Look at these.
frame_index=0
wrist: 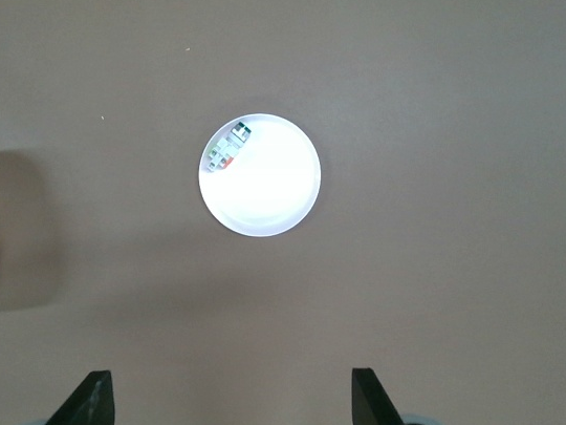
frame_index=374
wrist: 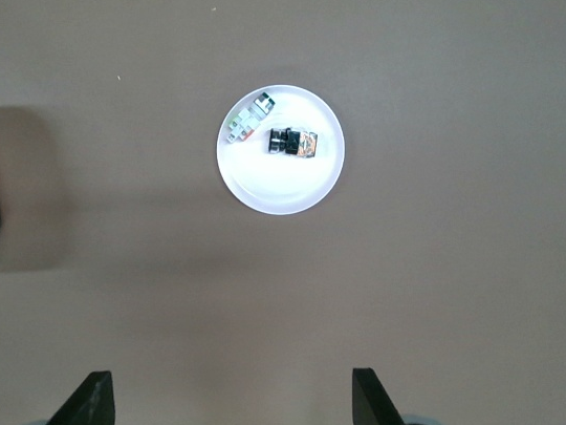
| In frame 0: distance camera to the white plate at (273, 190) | 63.0 cm |
